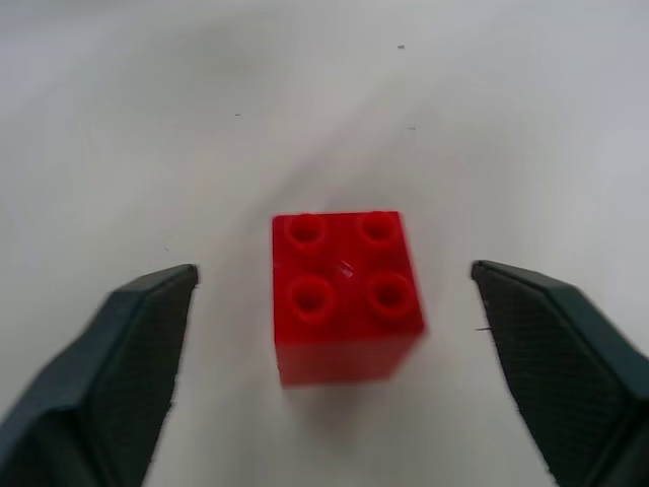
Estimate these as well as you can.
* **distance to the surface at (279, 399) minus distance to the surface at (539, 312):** 0.033 meters.
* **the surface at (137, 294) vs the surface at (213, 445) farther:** The surface at (213, 445).
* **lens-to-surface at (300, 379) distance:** 0.108 meters.
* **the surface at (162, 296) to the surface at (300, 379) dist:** 0.047 meters.
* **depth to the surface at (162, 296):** 0.078 meters.
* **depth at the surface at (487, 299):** 0.096 meters.
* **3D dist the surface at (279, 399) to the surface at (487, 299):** 0.059 meters.
